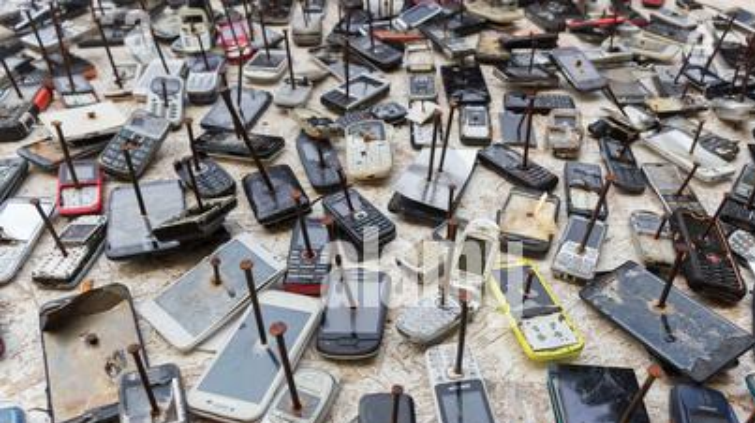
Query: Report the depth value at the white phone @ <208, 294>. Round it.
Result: about 0.63m
